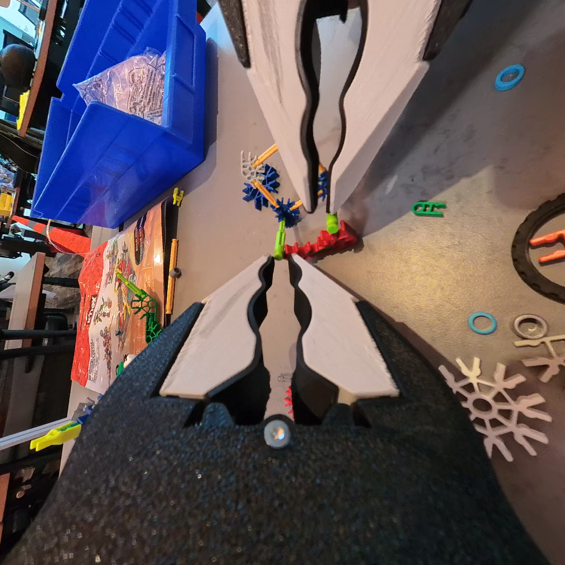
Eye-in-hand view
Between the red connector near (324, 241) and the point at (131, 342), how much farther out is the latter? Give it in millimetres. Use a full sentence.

The depth of the point at (131, 342) minus the depth of the red connector near (324, 241) comes out to 142 mm.

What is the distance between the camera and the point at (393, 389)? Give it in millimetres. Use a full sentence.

The point at (393, 389) appears at a camera distance of 64 mm.

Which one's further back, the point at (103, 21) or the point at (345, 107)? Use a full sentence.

When the point at (103, 21) and the point at (345, 107) are compared by camera distance, the farther is the point at (103, 21).

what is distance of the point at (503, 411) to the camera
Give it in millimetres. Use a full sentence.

Measured from the camera, the point at (503, 411) is 97 mm away.

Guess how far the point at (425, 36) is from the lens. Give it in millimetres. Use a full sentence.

The point at (425, 36) has a depth from the camera of 71 mm.

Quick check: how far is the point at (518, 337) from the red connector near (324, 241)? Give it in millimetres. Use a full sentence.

A straight line from the point at (518, 337) to the red connector near (324, 241) would be 96 mm long.

